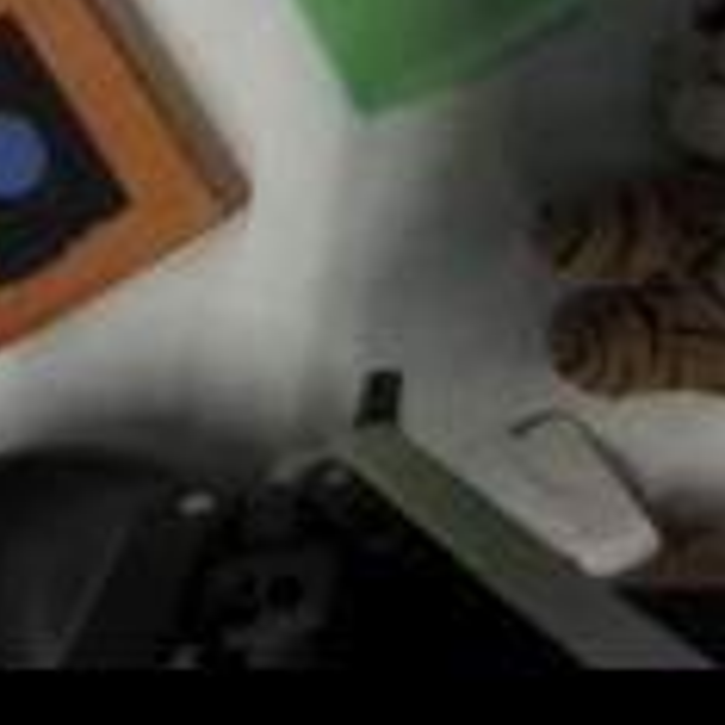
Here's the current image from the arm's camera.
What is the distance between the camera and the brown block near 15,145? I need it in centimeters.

21.5 centimeters

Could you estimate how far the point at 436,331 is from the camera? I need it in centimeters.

25.4 centimeters

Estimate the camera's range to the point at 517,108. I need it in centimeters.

23.0 centimeters

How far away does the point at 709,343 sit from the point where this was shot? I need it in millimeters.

213 millimeters

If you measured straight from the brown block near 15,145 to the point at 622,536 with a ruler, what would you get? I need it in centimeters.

21.4 centimeters

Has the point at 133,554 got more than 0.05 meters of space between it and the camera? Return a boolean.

true

